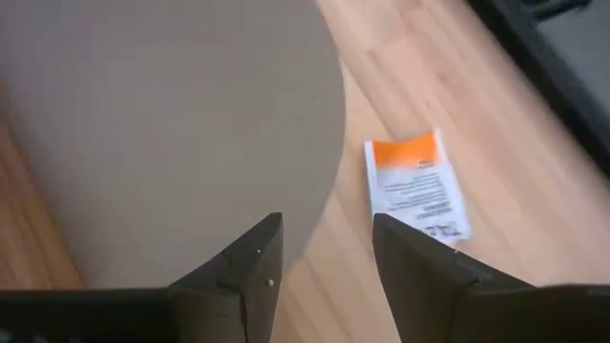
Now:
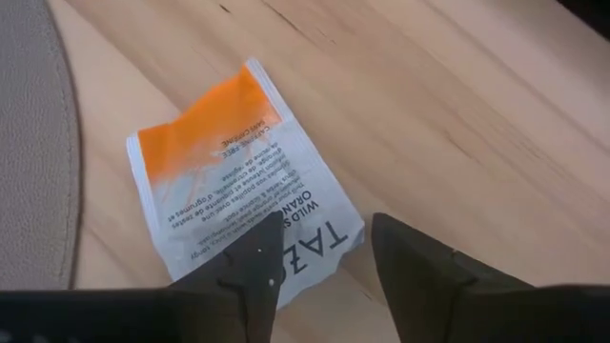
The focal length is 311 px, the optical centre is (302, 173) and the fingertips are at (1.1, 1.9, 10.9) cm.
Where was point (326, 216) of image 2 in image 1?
[454, 218]
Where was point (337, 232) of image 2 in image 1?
[457, 229]
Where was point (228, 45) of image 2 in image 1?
[423, 117]
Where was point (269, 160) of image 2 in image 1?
[432, 179]
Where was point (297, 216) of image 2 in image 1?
[439, 212]
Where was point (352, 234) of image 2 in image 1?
[463, 232]
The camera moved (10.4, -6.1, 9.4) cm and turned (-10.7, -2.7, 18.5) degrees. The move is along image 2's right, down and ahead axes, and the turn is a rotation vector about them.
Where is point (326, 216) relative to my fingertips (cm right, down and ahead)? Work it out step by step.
Match in image 1: (454, 218)
Lens distortion: small
Without the rotation = (454, 218) rotated by (10.7, 2.7, -18.5) degrees = (471, 107)
Disparity in x = 471 − 326 = 145 px
Pixels from centre = 471 − 302 = 169 px
Depth = (focal length × move right − pixels from centre × move ahead) / disparity = (311 × 10.4 − 169 × 9.4) / 145 = (3234.4 − 1588.6) / 145 = 1645.8 / 145 = 11.4 cm
Right of the camera = (x − centre x) × depth / focal length = (326 − 302) × 11.4 / 311 = 0.9 cm
Down from the camera = (y − centre y) × depth / focal length = (216 − 173) × 11.4 / 311 = 1.6 cm
Offset = (right, down, depth) − fingertips = (0.9, 1.6, 11.4) − (1.1, 1.9, 10.9) = (-0.2, -0.3, 0.5) cm
Between the fingers? yes
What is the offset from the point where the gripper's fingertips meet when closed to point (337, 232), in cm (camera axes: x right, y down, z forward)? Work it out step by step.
Match in image 1: (457, 229)
Lens distortion: small
Without the rotation = (457, 229) rotated by (10.7, 2.7, -18.5) degrees = (476, 116)
Disparity in x = 476 − 337 = 139 px
Pixels from centre = 476 − 302 = 174 px
Depth = (focal length × move right − pixels from centre × move ahead) / disparity = (311 × 10.4 − 174 × 9.4) / 139 = (3234.4 − 1635.6) / 139 = 1598.8 / 139 = 11.5 cm
Right of the camera = (x − centre x) × depth / focal length = (337 − 302) × 11.5 / 311 = 1.3 cm
Down from the camera = (y − centre y) × depth / focal length = (232 − 173) × 11.5 / 311 = 2.2 cm
Offset = (right, down, depth) − fingertips = (1.3, 2.2, 11.5) − (1.1, 1.9, 10.9) = (0.2, 0.3, 0.6) cm
Between the fingers? yes
